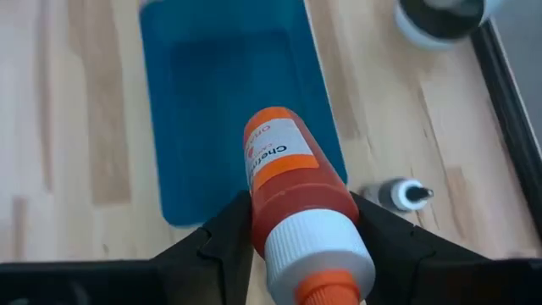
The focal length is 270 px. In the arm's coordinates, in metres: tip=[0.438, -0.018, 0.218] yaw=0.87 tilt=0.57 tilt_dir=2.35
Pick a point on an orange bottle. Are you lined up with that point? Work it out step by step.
Orange bottle: at (292, 191)
Going straight down, the gripper lands at: (298, 200)
Gap right in the picture ≈ -0.007 m
Gap up in the picture ≈ 0.002 m
Picture right, in the arm's axes = (cos(yaw), sin(yaw)) = (cos(0.87), sin(0.87)) = (0.645, 0.764)
Picture up, in the arm's axes = (-sin(yaw), cos(yaw)) = (-0.764, 0.645)
Move = gap right × picture right + gap up × picture up = -0.007 × (0.645, 0.764) + 0.002 × (-0.764, 0.645) = (-0.006, -0.004) m
New position = tip + move = (0.438, -0.018) + (-0.006, -0.004) = (0.432, -0.022) m
Length of the move = √((-0.006)² + (-0.004)²) = 0.007 m
Lined up (within 0.02 m)? 0.007 < 0.02, so yes
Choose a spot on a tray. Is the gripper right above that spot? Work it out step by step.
Tray: at (229, 85)
Going straight down, the gripper lands at: (298, 200)
Gap right in the picture ≈ -0.055 m
Gap up in the picture ≈ 0.157 m
Picture right, in the arm's axes = (cos(yaw), sin(yaw)) = (cos(0.87), sin(0.87)) = (0.645, 0.764)
Picture up, in the arm's axes = (-sin(yaw), cos(yaw)) = (-0.764, 0.645)
Move = gap right × picture right + gap up × picture up = -0.055 × (0.645, 0.764) + 0.157 × (-0.764, 0.645) = (-0.155, 0.059) m
New position = tip + move = (0.438, -0.018) + (-0.155, 0.059) = (0.283, 0.041) m
Length of the move = √((-0.155)² + 0.059²) = 0.166 m
Lined up (within 0.02 m)? 0.166 ≥ 0.02, so no
